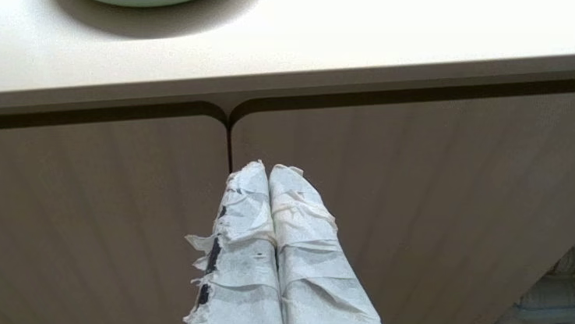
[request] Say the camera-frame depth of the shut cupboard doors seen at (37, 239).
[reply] 51.0 cm.
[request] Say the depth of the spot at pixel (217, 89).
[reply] 38.7 cm.
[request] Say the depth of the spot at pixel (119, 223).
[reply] 50.6 cm.
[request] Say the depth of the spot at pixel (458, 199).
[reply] 54.2 cm.
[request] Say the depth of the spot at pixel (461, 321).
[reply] 82.2 cm.
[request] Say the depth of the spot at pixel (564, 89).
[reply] 43.9 cm.
